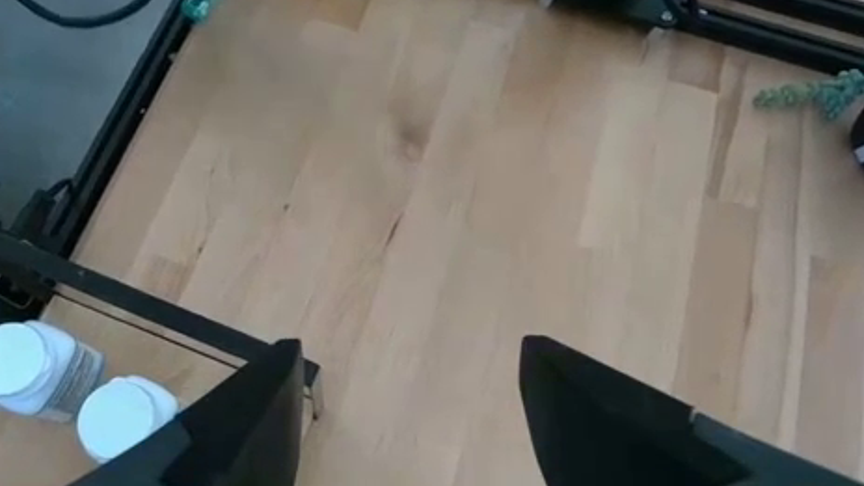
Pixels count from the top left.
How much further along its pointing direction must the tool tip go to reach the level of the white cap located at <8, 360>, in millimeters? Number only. 185
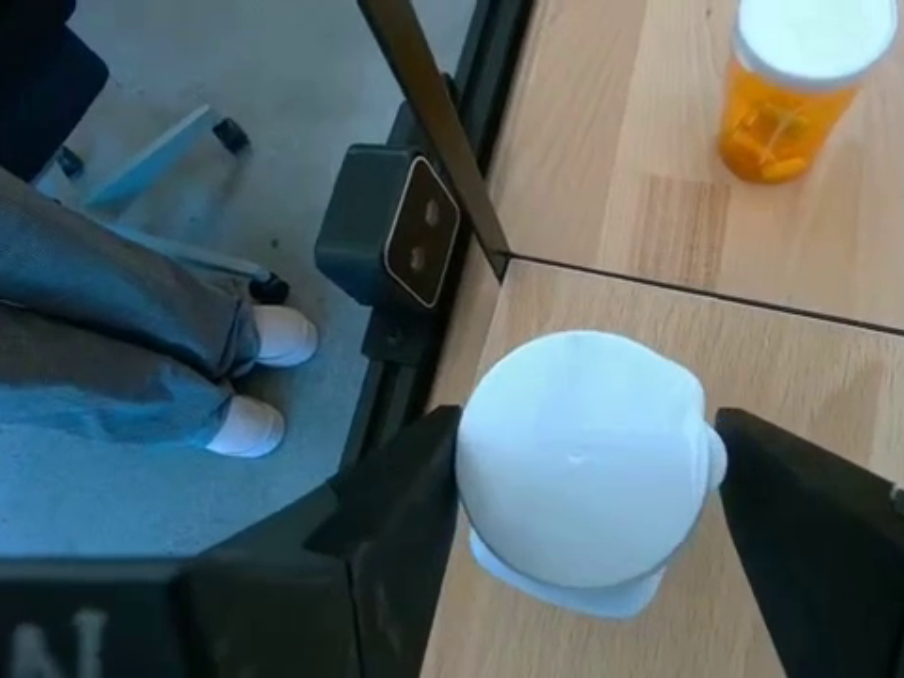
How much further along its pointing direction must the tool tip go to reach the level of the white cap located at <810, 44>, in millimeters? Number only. 98
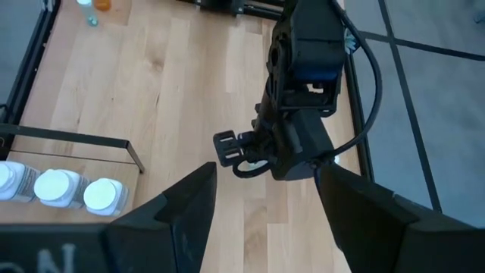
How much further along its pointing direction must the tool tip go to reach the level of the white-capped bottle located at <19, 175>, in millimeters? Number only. 191
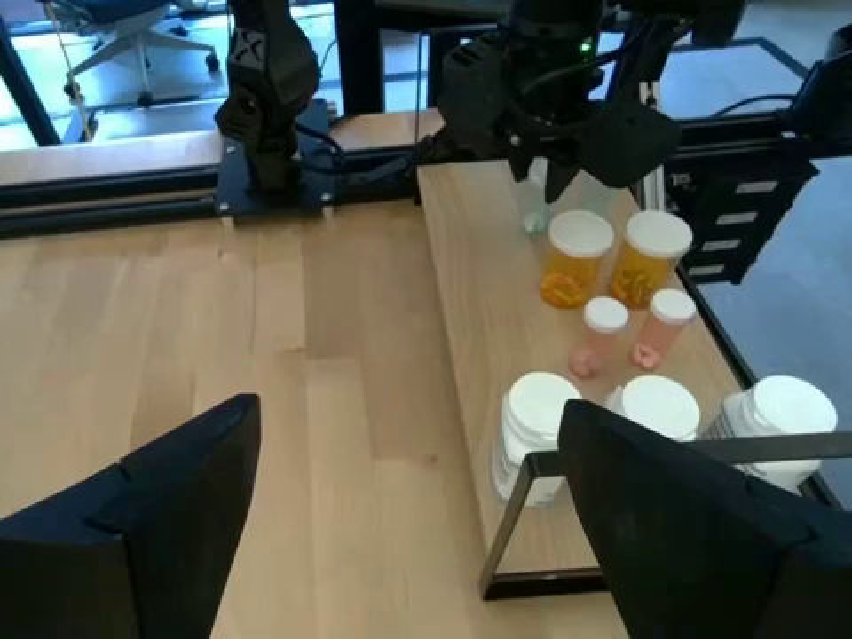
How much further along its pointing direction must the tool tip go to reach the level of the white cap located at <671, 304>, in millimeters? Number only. 260
